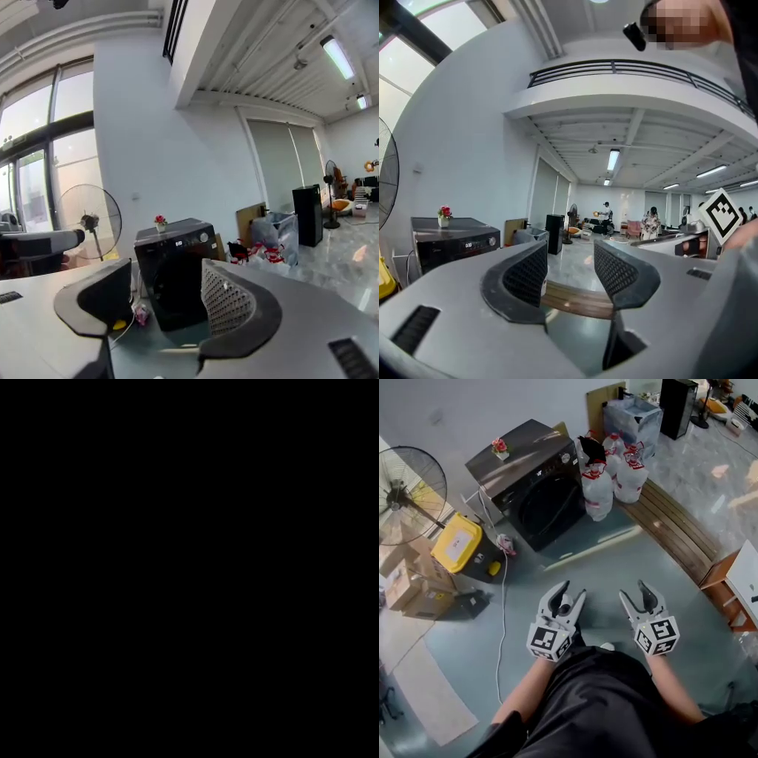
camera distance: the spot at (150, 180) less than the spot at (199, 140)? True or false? True
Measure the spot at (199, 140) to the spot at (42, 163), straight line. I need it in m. Approximately 2.55m
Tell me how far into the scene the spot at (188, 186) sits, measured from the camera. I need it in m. Approximately 1.78m
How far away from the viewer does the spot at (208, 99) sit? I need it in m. Approximately 1.92m
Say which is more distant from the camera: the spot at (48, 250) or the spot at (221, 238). The spot at (221, 238)
